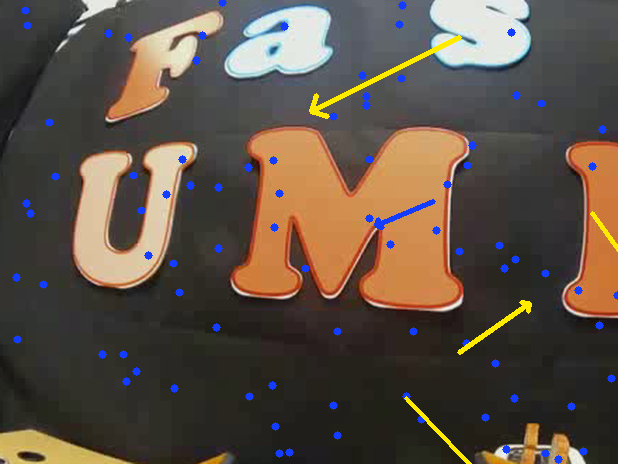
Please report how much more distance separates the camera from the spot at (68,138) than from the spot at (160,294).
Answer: 19.2 cm.
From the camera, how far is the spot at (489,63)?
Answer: 70.0 cm.
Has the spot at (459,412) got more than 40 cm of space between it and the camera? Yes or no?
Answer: Yes.
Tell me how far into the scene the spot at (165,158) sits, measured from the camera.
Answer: 83.0 cm.
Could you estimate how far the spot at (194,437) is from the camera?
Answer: 66.6 cm.
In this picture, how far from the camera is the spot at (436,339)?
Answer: 60.5 cm.
